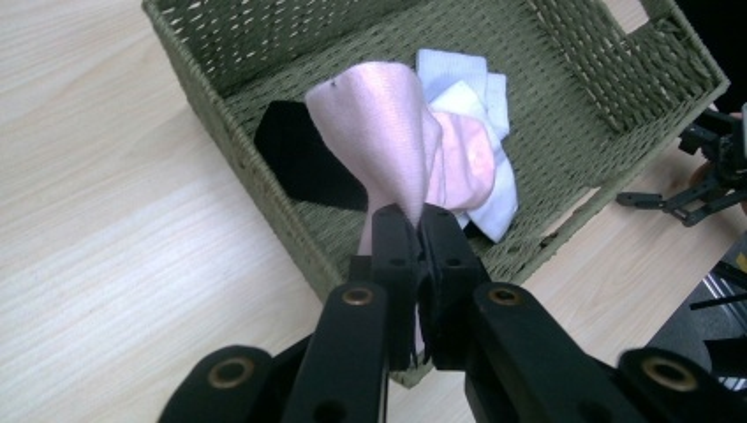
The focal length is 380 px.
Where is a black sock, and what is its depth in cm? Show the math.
Position in the image: (303, 159)
Endpoints: (267, 109), (338, 208)
Apparent size = √((338 - 267)² + (208 - 109)²) = 122 px
True size ≈ 9.8 cm
Depth = focal length × true size / apparent size = 380 × 9.8 / 122 = 30.5 cm
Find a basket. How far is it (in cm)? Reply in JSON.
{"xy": [266, 53], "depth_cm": 32.0}
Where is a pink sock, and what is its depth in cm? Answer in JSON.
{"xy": [379, 143], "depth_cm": 10.2}
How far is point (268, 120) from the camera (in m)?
0.306
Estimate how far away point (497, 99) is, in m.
0.385
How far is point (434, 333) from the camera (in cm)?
8.4
